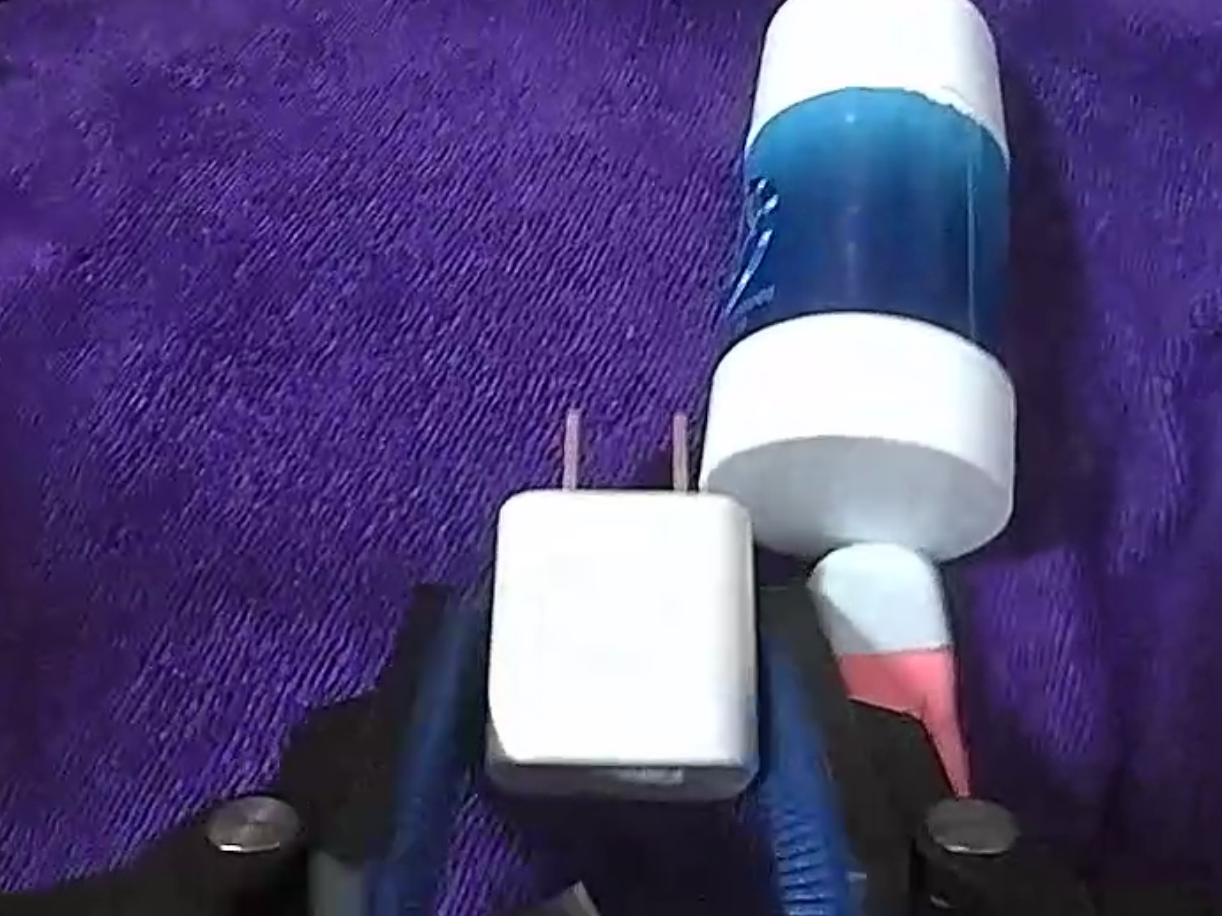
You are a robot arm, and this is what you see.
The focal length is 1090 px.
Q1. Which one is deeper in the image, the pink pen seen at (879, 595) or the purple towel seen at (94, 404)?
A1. The purple towel.

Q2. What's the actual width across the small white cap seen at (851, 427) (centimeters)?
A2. About 3.3 cm.

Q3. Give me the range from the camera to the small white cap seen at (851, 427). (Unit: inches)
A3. About 4.2 in.

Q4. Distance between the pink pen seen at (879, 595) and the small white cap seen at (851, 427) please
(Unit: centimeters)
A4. About 2.4 cm.

